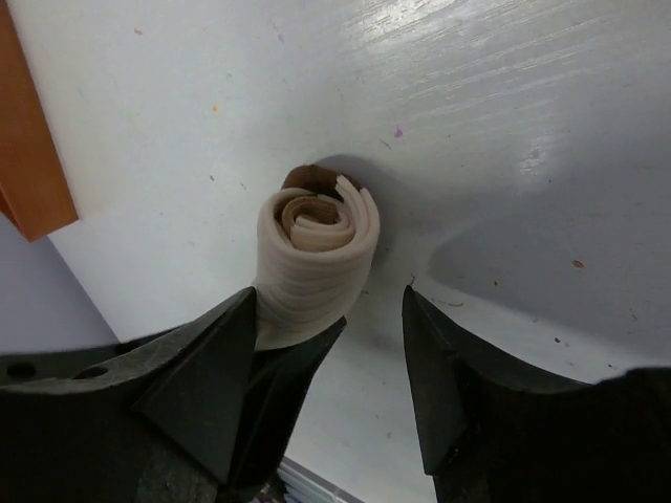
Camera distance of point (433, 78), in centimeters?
Point (433, 78) sits about 11.7 centimeters away.

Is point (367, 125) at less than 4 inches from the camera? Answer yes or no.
no

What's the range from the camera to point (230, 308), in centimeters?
Roughly 12.1 centimeters.

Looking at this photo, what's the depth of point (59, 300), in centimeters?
Around 61.9 centimeters.

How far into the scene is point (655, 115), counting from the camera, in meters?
Somewhere near 0.090 meters.

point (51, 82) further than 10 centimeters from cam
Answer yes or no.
yes

